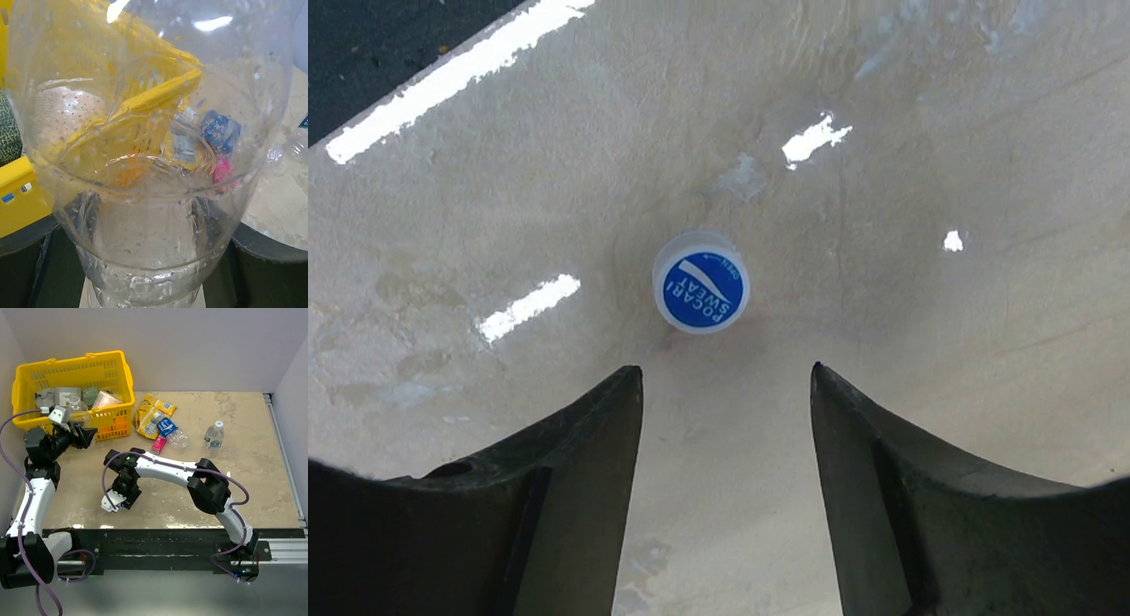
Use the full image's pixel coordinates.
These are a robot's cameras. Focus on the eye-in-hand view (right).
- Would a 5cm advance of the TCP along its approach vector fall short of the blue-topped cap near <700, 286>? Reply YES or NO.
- NO.
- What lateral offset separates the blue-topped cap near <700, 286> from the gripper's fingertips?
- Left 0.7cm.
